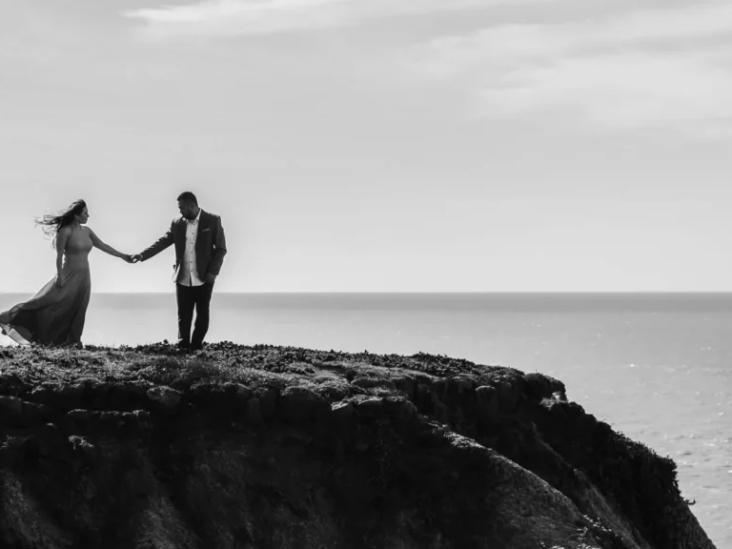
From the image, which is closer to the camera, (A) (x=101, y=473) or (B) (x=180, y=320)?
(A) (x=101, y=473)

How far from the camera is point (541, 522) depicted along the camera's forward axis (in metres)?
13.4

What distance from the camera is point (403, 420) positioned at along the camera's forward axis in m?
14.2

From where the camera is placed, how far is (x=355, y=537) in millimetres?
13435

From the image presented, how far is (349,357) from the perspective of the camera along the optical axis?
59.0 ft

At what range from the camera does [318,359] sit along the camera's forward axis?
1715 cm

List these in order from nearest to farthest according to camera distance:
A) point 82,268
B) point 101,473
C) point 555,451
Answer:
1. point 101,473
2. point 555,451
3. point 82,268

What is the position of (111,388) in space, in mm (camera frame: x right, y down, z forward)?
(-2997, 1341, 13688)

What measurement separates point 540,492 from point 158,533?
4516 millimetres

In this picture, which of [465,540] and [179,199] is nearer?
[465,540]

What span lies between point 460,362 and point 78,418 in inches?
298

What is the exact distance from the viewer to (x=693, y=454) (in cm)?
4296

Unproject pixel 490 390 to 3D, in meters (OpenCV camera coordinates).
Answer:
(1.78, 1.66, 16.46)

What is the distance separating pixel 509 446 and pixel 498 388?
4.06 feet

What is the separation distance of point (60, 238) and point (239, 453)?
23.3 feet

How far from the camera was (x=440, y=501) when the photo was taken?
44.8 ft

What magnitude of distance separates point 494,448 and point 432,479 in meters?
2.14

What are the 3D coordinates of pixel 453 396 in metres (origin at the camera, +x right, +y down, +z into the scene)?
(1.23, 1.72, 16.26)

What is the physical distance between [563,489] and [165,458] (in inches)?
209

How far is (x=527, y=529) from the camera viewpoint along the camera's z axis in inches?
523

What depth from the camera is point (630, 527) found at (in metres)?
16.0

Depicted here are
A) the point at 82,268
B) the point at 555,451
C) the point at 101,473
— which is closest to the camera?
the point at 101,473

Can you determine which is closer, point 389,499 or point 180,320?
point 389,499
